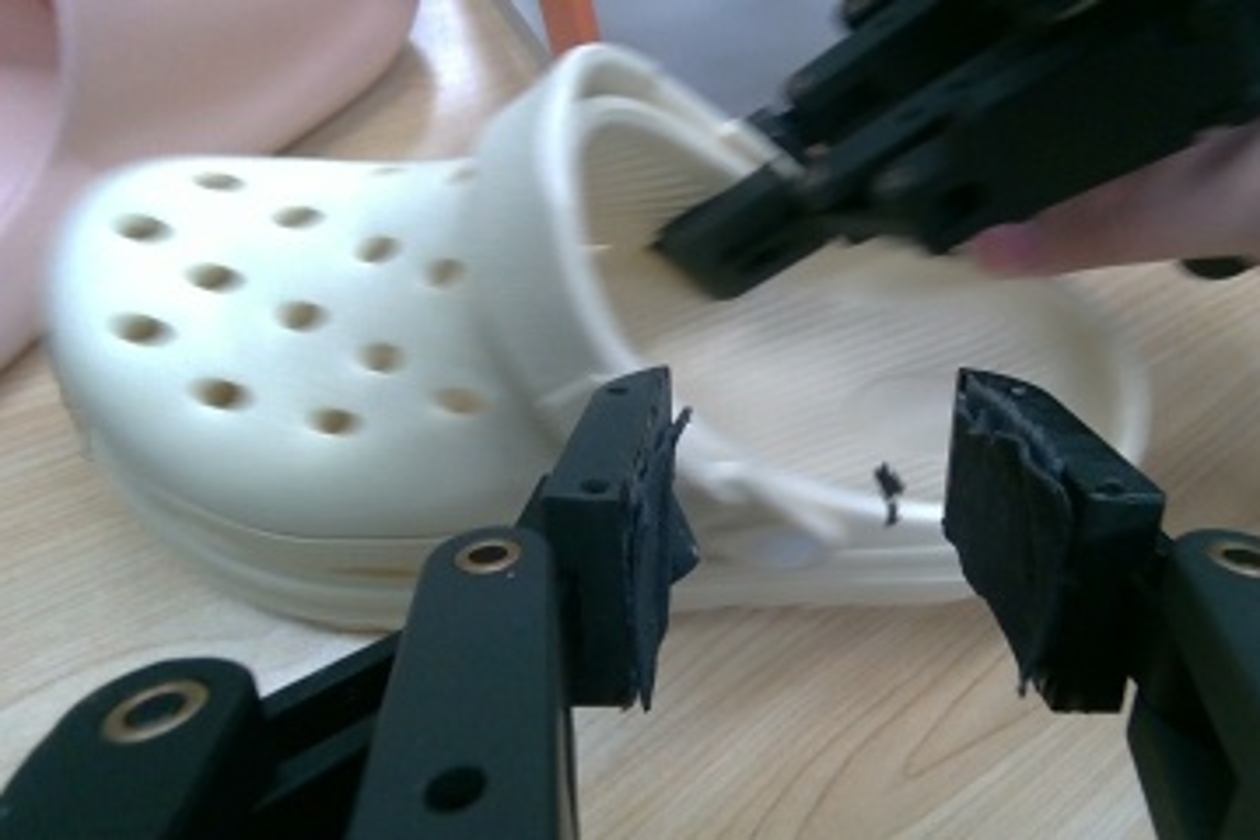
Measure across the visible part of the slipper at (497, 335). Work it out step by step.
Physical size ≈ 24.5 cm
Endpoints: (54, 355), (1089, 309)
Size in pixels = √((1089 - 54)² + (355 - 309)²) = 1036 px
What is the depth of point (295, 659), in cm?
18.6
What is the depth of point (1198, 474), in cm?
26.8
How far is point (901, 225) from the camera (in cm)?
14.4
